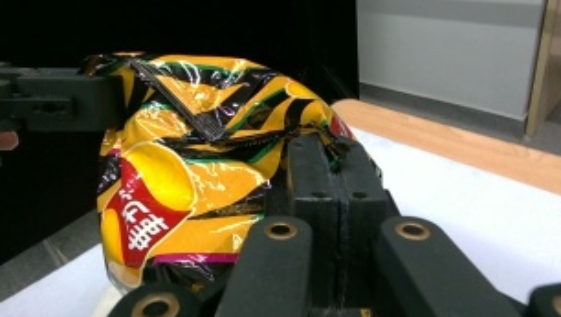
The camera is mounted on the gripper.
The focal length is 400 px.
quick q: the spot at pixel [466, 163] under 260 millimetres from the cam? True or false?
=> False
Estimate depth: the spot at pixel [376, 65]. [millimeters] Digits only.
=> 1707
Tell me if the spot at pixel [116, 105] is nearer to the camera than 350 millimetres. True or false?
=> True
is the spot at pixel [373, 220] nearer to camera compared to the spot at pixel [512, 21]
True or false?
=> True
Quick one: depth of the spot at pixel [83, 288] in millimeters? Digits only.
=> 400
